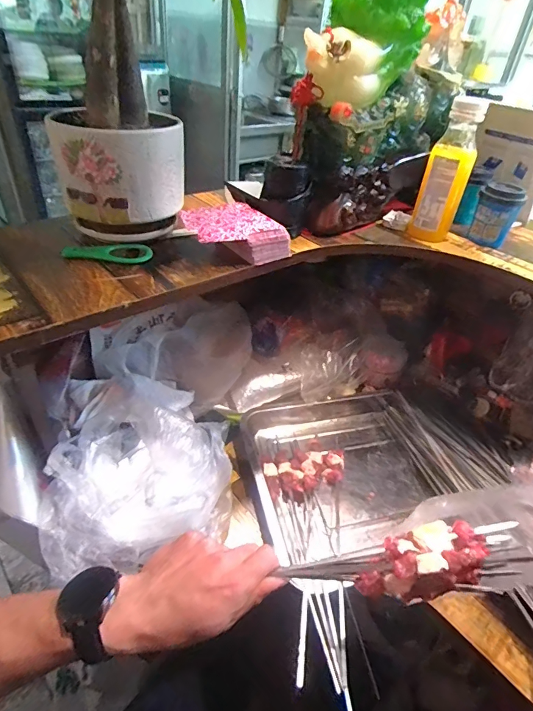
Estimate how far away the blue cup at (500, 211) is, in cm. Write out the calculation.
Endpoints: (507, 183), (487, 247)
Physical size ~ 9.3 cm
Size in pixels = sqrt((507 - 487)**2 + (247 - 183)**2) = 67 px
Focal length ~ 410 px
Depth = focal length * physical size / size in pixels = 410 * 9.3 / 67 = 56.9 cm
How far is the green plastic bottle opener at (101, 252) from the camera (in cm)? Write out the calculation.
Endpoints: (60, 254), (153, 254)
Physical size ~ 10.6 cm
Size in pixels = 153 - 60 = 93 px
Depth = focal length * physical size / size in pixels = 410 * 10.6 / 93 = 46.7 cm
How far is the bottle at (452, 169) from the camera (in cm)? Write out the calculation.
Endpoints: (471, 96), (426, 242)
Physical size ~ 20.1 cm
Size in pixels = sqrt((471 - 426)**2 + (242 - 96)**2) = 153 px
Depth = focal length * physical size / size in pixels = 410 * 20.1 / 153 = 53.9 cm
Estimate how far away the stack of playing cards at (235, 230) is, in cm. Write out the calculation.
Endpoints: (184, 210), (289, 257)
Physical size ~ 14.0 cm
Size in pixels = sqrt((289 - 184)**2 + (257 - 210)**2) = 115 px
Depth = focal length * physical size / size in pixels = 410 * 14.0 / 115 = 49.9 cm
